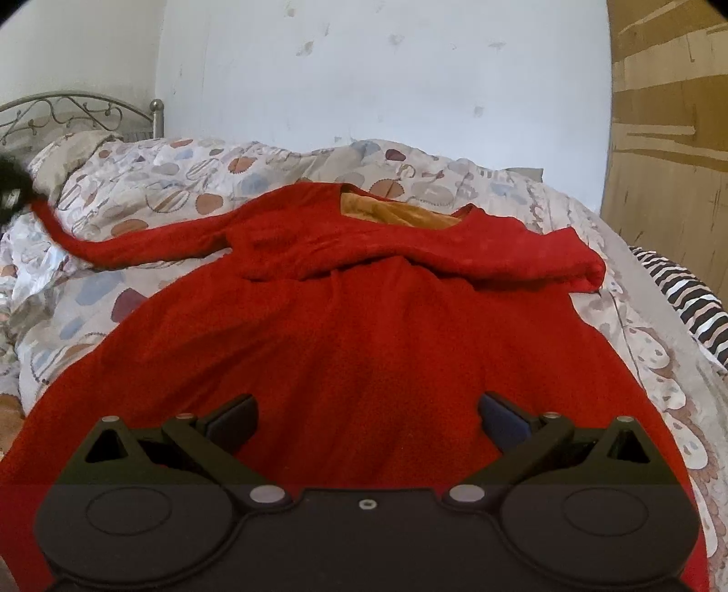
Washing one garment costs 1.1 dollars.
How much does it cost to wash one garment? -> 1.1 dollars
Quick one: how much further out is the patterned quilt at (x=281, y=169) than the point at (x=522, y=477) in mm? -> about 510mm
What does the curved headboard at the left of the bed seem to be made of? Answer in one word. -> Metal
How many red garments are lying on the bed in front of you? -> Just one
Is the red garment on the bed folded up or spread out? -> The red garment is spread out across the bed.
